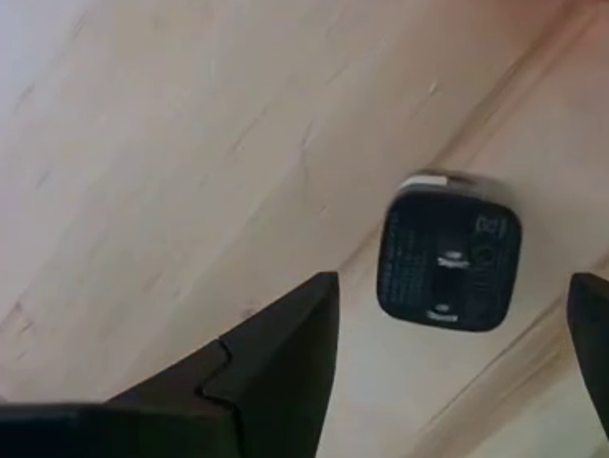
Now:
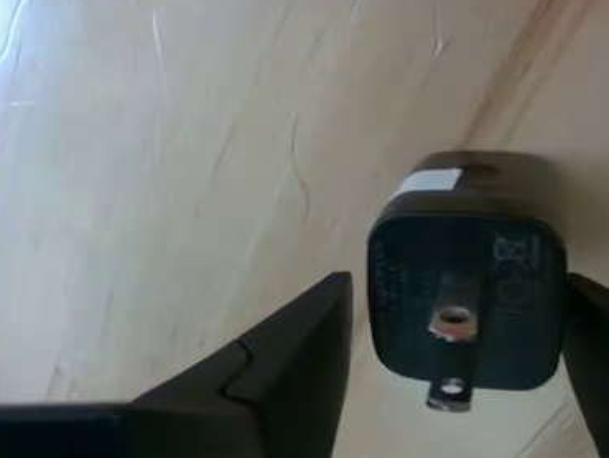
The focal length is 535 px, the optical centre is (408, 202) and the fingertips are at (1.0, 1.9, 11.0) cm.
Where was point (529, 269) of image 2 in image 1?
[496, 239]
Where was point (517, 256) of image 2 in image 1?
[491, 229]
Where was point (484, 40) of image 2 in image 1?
[465, 89]
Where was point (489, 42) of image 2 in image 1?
[468, 90]
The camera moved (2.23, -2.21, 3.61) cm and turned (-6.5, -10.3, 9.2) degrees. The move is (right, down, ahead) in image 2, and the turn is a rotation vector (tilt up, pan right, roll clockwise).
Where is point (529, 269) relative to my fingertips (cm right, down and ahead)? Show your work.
Same point in image 1: (496, 239)
Lens distortion: small
Corrected for the turn = (496, 239) rotated by (6.5, 10.3, -9.2) degrees = (599, 155)
Shift in y = 155 - 269 = -114 px
Pixels from centre = 155 - 202 = -47 px
Depth = (focal length · move down - pixels from centre · move ahead) / shift = (535 · (-2.21) - (-47) · 3.61) / (-114) = (-1182.35 - (-169.67)) / (-114) = -1012.68 / (-114) = 8.9 cm
Right of the camera = (x - centre x) · depth / focal length = (529 - 408) · 8.9 / 535 = 2.0 cm
Down from the camera = (y - centre y) · depth / focal length = (269 - 202) · 8.9 / 535 = 1.1 cm
Offset = (right, down, depth) - fingertips = (2.0, 1.1, 8.9) - (1.0, 1.9, 11.0) = (1.0, -0.8, -2.1) cm
If I closed now, would that point be between the fingertips? maybe
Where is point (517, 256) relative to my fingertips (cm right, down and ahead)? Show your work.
Same point in image 1: (491, 229)
Lens distortion: small
Corrected for the turn = (491, 229) rotated by (6.5, 10.3, -9.2) degrees = (592, 146)
Shift in y = 146 - 256 = -110 px
Pixels from centre = 146 - 202 = -56 px
Depth = (focal length · move down - pixels from centre · move ahead) / shift = (535 · (-2.21) - (-56) · 3.61) / (-110) = (-1182.35 - (-202.16)) / (-110) = -980.19 / (-110) = 8.9 cm
Right of the camera = (x - centre x) · depth / focal length = (517 - 408) · 8.9 / 535 = 1.8 cm
Down from the camera = (y - centre y) · depth / focal length = (256 - 202) · 8.9 / 535 = 0.9 cm
Offset = (right, down, depth) - fingertips = (1.8, 0.9, 8.9) - (1.0, 1.9, 11.0) = (0.8, -1.0, -2.1) cm
If I closed now, would that point be between the fingertips? maybe
